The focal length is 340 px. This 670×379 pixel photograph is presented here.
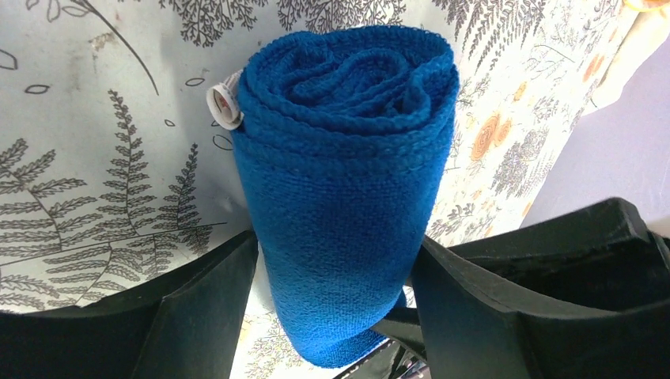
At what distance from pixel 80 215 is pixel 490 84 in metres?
0.257

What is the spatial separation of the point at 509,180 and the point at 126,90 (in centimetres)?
42.1

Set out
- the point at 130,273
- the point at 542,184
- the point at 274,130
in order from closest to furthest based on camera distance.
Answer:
the point at 274,130 < the point at 130,273 < the point at 542,184

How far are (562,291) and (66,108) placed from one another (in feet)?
0.651

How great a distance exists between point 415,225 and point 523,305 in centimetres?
4.0

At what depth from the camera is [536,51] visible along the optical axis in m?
0.284

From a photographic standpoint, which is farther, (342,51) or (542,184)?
(542,184)

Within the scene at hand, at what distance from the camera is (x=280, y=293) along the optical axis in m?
0.127

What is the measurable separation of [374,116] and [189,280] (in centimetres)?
6.4

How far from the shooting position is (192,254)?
0.433ft

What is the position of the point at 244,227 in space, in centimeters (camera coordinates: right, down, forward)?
(-3.9, 1.6, 14.4)

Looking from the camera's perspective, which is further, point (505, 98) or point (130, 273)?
point (505, 98)

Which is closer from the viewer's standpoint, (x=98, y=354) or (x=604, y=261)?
(x=98, y=354)

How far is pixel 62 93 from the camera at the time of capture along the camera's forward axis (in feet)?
0.271

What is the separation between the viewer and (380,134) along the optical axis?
79 mm

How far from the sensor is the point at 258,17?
10.7 centimetres

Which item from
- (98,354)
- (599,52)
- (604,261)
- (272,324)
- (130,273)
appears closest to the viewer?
(98,354)

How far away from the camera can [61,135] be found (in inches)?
3.39

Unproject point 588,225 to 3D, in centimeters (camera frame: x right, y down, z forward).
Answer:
(10.9, 1.6, 14.5)

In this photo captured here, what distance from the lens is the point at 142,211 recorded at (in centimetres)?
11.0

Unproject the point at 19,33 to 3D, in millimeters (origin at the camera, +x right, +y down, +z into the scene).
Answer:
(-68, -33, 73)

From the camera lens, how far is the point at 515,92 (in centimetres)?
29.4

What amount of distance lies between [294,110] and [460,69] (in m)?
0.167
